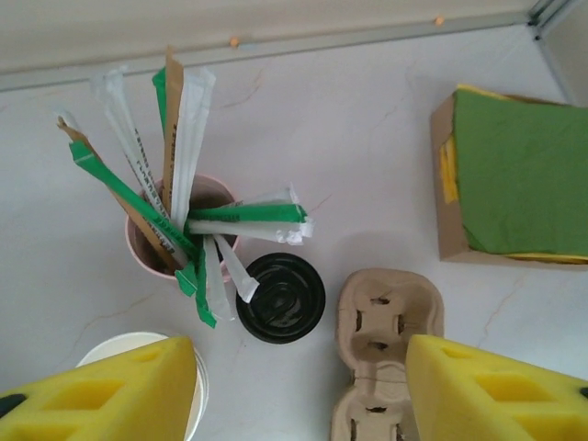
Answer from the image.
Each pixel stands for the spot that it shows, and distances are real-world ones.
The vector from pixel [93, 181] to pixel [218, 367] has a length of 0.252 m.
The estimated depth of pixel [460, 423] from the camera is 0.065 m.
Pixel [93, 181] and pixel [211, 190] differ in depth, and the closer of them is pixel [211, 190].
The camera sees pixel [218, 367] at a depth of 0.374 m.
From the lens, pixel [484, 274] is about 0.447 m away.
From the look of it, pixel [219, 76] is 0.480 m from the camera.
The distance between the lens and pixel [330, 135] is 0.473 m.
